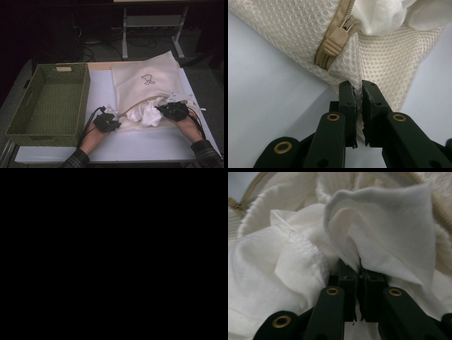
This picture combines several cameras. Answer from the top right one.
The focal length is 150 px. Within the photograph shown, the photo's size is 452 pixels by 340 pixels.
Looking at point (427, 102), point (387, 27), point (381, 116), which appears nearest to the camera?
point (381, 116)

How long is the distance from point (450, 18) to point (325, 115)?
0.16 metres

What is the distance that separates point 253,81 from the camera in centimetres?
11.8

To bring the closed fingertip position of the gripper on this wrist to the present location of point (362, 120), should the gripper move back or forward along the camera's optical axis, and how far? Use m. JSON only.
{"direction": "back", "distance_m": 0.023}

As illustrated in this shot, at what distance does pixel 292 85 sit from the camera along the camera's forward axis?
0.397ft

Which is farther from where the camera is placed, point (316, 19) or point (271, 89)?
point (271, 89)

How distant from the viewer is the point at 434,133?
0.401 feet

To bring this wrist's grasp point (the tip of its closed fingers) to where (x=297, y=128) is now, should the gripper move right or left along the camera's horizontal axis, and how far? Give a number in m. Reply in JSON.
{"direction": "left", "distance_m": 0.043}

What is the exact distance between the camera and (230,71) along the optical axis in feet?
0.39

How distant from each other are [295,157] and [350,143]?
3.2 cm

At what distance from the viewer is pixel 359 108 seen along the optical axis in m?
0.09

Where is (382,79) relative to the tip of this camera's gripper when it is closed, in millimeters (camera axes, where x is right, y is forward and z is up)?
(21, 3, 11)

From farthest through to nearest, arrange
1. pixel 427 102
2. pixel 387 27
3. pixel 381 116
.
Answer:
1. pixel 427 102
2. pixel 387 27
3. pixel 381 116

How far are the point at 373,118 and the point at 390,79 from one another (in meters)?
0.05

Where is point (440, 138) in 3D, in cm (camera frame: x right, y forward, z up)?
(8.2, 12.1, -4.5)

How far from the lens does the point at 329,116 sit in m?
0.07

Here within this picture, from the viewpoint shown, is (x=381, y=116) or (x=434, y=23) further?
(x=434, y=23)

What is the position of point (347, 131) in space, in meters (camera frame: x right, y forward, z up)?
(0.004, 0.076, -0.024)

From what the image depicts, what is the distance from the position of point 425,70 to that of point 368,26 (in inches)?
3.22

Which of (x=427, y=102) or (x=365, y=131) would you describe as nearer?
(x=365, y=131)

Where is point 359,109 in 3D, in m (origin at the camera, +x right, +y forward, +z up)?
(0.012, 0.093, -0.016)

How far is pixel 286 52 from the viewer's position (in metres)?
0.11

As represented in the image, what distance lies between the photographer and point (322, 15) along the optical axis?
85 millimetres

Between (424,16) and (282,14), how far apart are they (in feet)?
0.43

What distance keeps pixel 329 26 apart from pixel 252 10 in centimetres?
7.1

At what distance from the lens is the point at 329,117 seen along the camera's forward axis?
0.07m

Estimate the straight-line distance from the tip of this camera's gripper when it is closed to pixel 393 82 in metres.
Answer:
0.03
